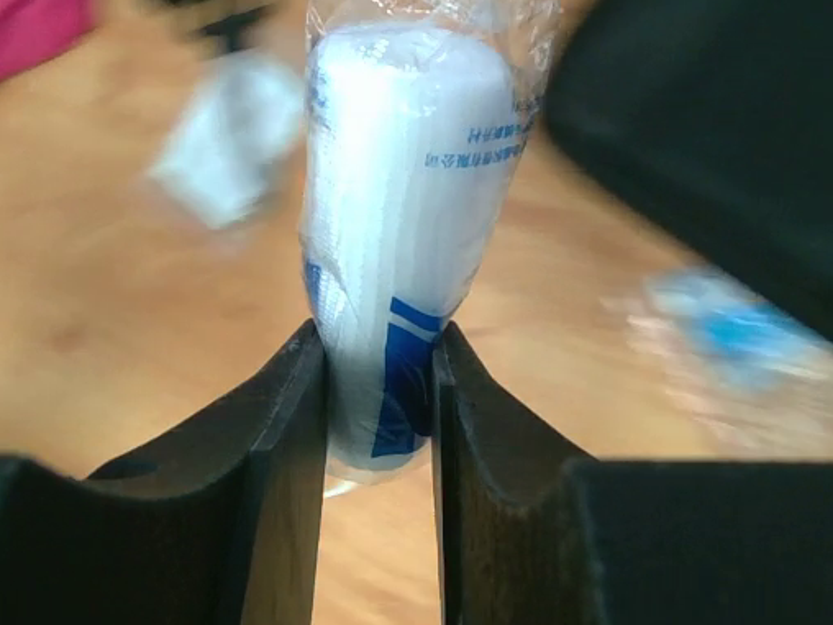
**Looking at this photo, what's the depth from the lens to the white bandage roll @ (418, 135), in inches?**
Somewhere near 3.8 in.

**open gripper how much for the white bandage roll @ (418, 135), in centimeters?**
3.0 cm wide.

